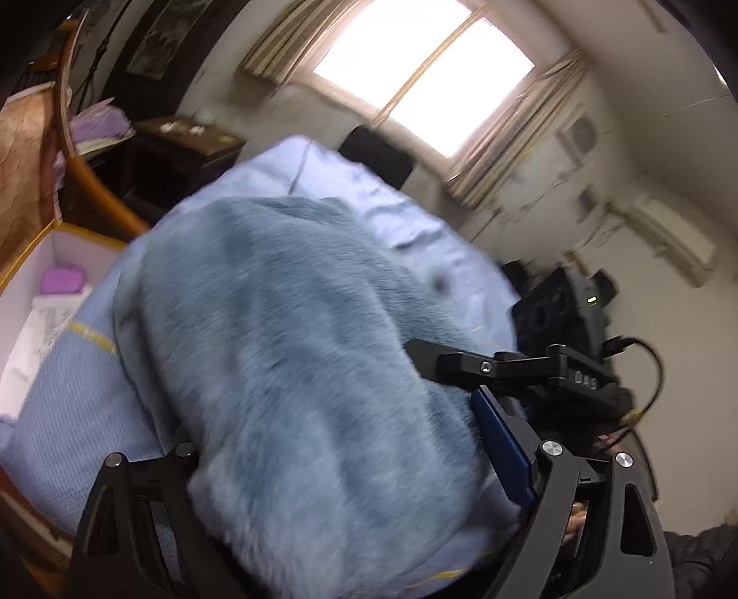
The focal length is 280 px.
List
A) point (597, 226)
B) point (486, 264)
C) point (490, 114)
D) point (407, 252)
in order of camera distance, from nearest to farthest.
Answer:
point (407, 252)
point (486, 264)
point (490, 114)
point (597, 226)

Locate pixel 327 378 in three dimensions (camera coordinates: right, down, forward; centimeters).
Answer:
(-1.4, 2.1, 8.8)

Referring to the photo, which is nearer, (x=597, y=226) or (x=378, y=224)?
(x=378, y=224)

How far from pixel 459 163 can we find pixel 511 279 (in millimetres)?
816

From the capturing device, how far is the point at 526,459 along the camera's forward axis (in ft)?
0.231

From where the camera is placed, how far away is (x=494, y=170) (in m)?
1.346

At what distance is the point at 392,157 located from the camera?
1.419m

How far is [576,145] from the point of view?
1288 millimetres

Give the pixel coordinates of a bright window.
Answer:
(425, 79)

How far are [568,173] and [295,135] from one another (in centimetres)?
179.6

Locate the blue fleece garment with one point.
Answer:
[295, 369]

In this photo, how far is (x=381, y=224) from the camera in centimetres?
54.7

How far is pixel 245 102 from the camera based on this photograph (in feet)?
3.750

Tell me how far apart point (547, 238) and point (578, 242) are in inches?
13.40

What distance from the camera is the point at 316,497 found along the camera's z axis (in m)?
0.067

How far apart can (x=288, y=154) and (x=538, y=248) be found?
1.919 metres

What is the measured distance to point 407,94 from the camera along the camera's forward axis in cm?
123.5

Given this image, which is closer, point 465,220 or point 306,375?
point 306,375

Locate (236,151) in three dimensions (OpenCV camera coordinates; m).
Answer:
(-0.707, -0.849, 1.207)
